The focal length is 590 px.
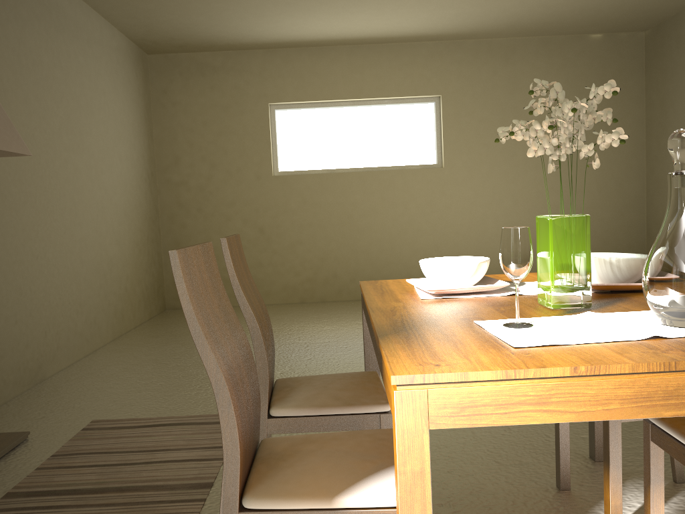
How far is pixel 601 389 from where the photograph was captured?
41.4 inches

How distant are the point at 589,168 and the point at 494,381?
6669mm

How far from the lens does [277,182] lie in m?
7.01

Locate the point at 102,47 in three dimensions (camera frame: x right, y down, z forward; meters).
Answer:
(-2.23, -1.94, 5.50)

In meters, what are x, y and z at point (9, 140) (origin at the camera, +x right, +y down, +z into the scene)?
(-1.60, -0.56, 2.86)

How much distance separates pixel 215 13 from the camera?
561 cm

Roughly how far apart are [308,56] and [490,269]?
3298 mm

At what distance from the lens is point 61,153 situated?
4.57 meters

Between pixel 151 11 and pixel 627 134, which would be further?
pixel 627 134

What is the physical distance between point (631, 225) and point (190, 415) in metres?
5.88

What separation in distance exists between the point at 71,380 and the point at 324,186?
3.75 m

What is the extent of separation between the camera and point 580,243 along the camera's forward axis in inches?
61.7

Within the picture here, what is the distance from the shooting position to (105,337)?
525 cm

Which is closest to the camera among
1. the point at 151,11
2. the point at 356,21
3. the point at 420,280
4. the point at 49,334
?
the point at 420,280

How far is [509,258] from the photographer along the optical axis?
4.43 feet

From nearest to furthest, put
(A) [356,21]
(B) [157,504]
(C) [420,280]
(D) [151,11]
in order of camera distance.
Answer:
1. (C) [420,280]
2. (B) [157,504]
3. (D) [151,11]
4. (A) [356,21]

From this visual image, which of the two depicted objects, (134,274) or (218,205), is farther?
(218,205)

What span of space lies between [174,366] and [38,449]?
4.98ft

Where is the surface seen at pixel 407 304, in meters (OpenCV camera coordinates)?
(0.19, 0.14, 1.79)

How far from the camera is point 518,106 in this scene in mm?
6970

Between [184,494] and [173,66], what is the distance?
5.71 metres

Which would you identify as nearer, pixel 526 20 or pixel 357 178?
pixel 526 20

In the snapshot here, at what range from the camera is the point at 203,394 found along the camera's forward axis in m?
3.65
